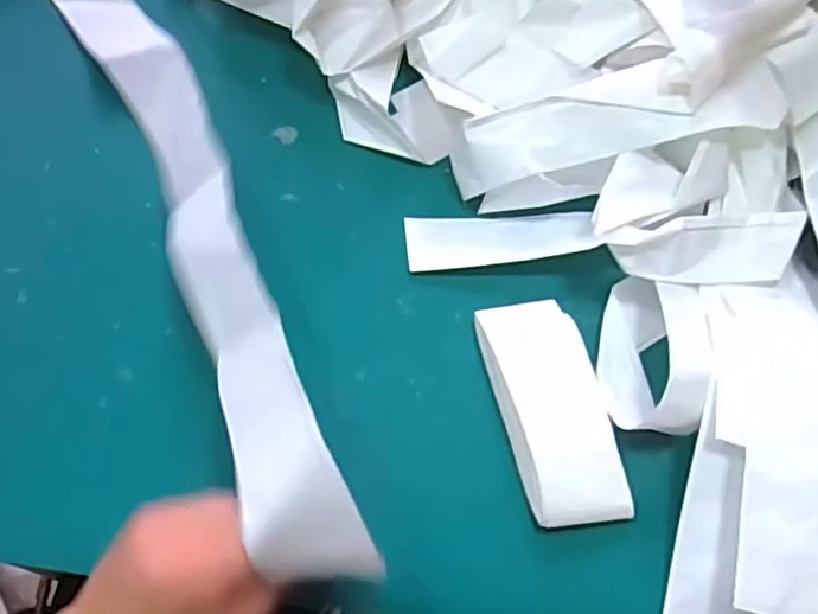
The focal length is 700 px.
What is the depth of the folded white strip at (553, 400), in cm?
36.7
